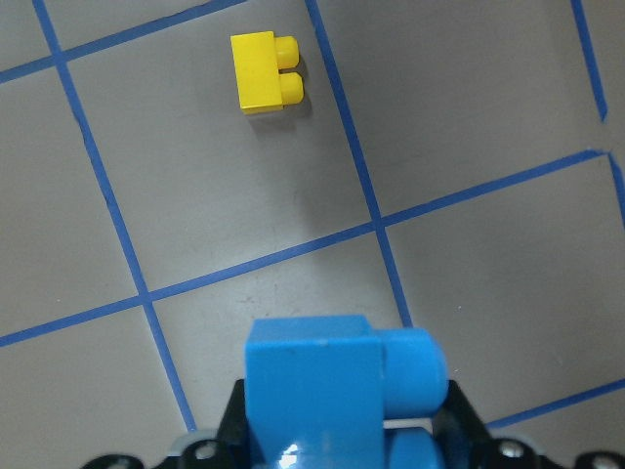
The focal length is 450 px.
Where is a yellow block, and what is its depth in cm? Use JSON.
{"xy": [261, 54], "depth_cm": 39.3}
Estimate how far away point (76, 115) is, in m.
0.426
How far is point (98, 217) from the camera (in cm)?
43.7
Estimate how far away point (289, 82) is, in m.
0.400
